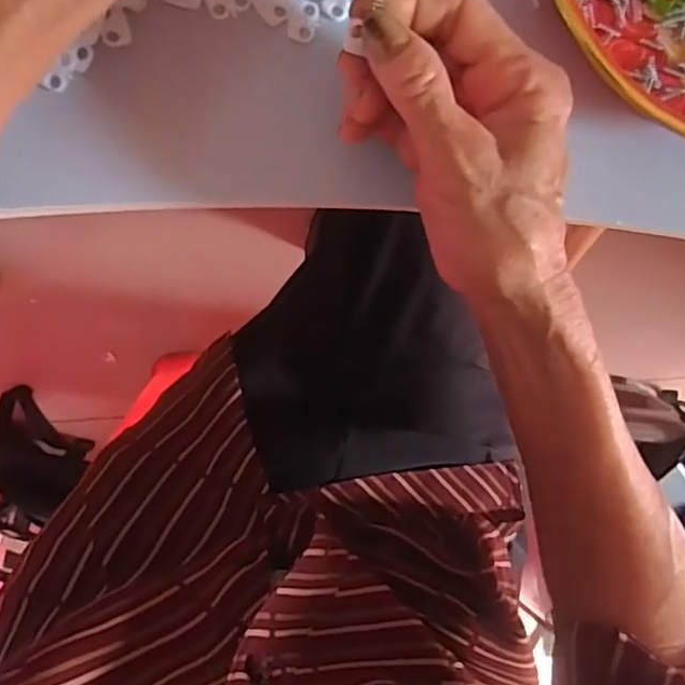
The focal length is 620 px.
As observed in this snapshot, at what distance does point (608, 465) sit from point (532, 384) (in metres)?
0.048

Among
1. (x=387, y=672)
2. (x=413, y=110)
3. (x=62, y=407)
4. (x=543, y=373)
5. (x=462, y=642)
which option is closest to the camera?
(x=413, y=110)

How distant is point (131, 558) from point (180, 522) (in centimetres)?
3.2

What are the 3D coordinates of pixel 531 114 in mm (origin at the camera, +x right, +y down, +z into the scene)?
(67, -81, 211)

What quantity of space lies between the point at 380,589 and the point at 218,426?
0.474ft

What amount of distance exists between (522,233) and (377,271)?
0.206 meters

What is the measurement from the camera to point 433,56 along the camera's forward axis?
0.205 m

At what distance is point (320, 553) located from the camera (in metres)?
0.334

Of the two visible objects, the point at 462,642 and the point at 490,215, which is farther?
the point at 462,642

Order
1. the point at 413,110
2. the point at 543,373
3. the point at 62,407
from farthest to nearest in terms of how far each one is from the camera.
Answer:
the point at 62,407, the point at 543,373, the point at 413,110

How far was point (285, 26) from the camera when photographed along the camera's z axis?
26.4 centimetres

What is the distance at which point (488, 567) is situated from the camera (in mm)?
366

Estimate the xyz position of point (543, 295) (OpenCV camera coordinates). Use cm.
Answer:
(7.5, -1.8, 22.6)

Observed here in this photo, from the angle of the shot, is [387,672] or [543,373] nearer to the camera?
[543,373]

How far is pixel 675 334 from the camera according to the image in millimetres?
1003

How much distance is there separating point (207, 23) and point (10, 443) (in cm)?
88.2

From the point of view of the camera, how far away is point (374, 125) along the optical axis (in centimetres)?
23.5

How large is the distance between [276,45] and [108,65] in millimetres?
71

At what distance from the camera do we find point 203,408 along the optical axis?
1.394 ft

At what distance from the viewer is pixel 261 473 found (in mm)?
395

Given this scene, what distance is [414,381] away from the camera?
419 mm

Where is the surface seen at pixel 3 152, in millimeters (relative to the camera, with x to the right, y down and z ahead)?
(-137, -78, 258)

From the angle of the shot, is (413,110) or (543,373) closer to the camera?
(413,110)
